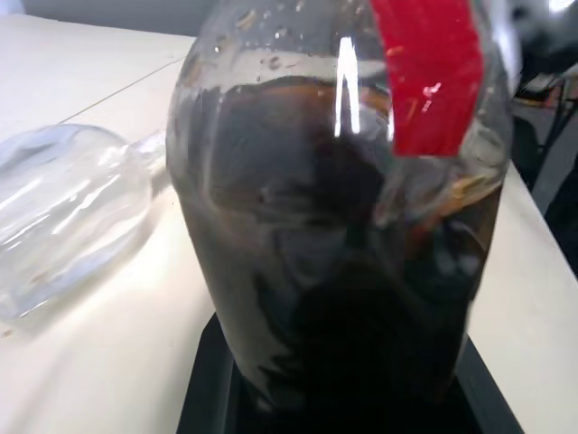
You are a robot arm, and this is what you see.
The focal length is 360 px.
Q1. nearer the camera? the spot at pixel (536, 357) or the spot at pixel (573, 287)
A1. spot at pixel (536, 357)

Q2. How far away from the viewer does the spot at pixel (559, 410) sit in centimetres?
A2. 13.1

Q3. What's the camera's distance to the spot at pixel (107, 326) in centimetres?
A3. 16.0

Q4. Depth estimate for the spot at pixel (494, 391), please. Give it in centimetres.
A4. 6.1

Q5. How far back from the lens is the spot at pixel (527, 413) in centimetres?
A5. 13.0

